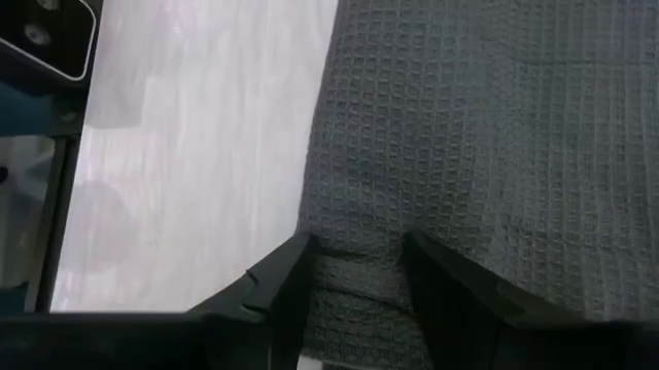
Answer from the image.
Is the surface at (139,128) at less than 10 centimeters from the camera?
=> No
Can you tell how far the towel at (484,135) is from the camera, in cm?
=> The towel at (484,135) lies at roughly 10.9 centimeters from the camera.
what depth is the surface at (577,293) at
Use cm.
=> The camera sees the surface at (577,293) at a depth of 9.7 centimeters.
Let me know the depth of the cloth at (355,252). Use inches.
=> The range from the camera to the cloth at (355,252) is 4.2 inches.
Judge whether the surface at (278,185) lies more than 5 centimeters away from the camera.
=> Yes
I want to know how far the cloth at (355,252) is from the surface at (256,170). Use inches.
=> Measured point to point, the cloth at (355,252) and the surface at (256,170) are 1.9 inches apart.
